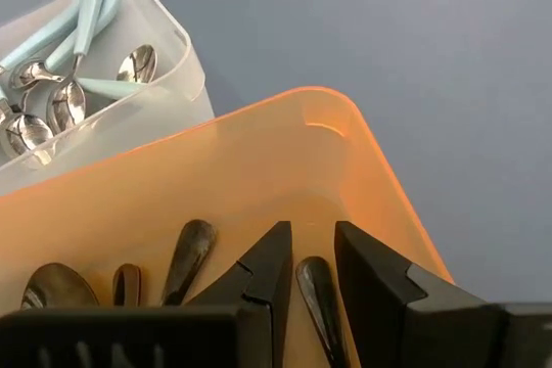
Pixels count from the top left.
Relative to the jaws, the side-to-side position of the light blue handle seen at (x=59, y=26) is 19.9 cm to the left.
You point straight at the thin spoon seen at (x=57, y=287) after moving 10.7 cm to the left and 3.3 cm down.
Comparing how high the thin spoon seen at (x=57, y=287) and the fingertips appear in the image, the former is lower.
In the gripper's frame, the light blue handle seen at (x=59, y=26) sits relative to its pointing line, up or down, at 8.2 cm up.
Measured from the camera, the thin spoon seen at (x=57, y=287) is 13.6 cm away.
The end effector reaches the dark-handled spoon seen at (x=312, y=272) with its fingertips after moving 0.1 cm to the left, 3.1 cm down and 2.5 cm forward.
